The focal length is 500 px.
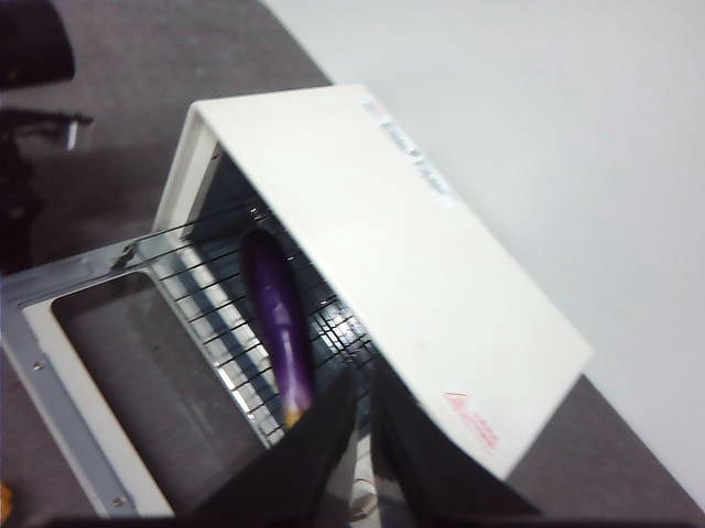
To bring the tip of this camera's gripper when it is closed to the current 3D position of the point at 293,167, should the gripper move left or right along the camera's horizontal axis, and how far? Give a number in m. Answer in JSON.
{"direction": "left", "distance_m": 0.056}

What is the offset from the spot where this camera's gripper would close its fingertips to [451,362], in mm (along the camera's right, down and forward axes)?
(64, 43, 238)

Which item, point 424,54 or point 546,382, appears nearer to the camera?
point 546,382

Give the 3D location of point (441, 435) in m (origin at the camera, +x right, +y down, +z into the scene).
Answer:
(0.014, 0.030, 0.086)

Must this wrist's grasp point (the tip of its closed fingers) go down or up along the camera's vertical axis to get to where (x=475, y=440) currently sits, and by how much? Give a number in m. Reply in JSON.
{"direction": "down", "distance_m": 0.089}

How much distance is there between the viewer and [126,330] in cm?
47.1

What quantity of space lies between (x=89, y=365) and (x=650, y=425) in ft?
2.42

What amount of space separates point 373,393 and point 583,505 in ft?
2.10

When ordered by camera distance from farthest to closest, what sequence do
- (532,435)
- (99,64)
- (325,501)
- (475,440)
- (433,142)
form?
(433,142)
(99,64)
(532,435)
(475,440)
(325,501)

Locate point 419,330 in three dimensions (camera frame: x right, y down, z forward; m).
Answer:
(0.043, 0.050, 0.365)

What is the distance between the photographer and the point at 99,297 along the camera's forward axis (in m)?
0.47

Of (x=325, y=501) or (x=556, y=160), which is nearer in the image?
(x=325, y=501)

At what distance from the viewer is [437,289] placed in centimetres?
40.3

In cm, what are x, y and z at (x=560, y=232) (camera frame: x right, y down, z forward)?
(28.4, -4.3, 71.2)

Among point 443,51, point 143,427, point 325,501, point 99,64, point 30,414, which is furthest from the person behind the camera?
point 443,51

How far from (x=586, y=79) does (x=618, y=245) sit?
220 millimetres

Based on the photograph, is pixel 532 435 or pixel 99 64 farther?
pixel 99 64

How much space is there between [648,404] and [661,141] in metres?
0.38

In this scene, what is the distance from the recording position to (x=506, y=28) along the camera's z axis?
0.66 metres

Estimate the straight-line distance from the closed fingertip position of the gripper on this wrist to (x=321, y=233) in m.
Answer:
0.26

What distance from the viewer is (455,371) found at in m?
0.36

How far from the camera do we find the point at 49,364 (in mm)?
418

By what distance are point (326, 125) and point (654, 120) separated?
40.4 centimetres

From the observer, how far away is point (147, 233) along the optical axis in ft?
1.77

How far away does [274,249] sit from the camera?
1.480ft

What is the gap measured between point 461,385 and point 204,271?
26.5 centimetres

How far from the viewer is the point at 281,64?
0.86 m
